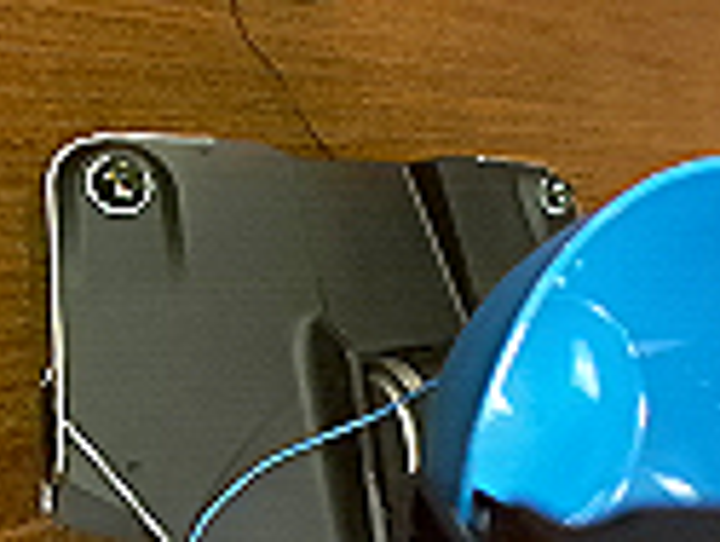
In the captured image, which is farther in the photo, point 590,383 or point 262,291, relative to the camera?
point 262,291

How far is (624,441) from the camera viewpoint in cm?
19.3

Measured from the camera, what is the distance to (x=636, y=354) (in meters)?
0.184

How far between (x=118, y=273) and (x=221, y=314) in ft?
0.307

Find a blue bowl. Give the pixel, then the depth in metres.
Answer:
[671, 348], 0.190 metres

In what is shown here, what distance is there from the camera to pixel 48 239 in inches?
16.81

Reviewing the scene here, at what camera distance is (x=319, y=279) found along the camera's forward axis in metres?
0.553

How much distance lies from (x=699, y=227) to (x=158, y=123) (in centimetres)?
63.7

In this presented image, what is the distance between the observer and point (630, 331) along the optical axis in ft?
0.594

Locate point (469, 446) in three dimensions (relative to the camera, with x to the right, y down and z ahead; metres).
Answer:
(0.033, 0.053, 0.157)

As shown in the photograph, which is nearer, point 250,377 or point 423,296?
point 250,377

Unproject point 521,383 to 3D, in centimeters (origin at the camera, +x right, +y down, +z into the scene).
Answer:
(5.4, 3.8, 17.8)

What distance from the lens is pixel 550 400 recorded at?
0.587ft

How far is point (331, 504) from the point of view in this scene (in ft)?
1.424

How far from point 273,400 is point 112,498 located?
0.141 metres

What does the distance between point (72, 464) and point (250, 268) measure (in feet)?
0.695

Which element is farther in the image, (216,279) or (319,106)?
(319,106)

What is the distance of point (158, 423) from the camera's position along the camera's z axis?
0.412 meters
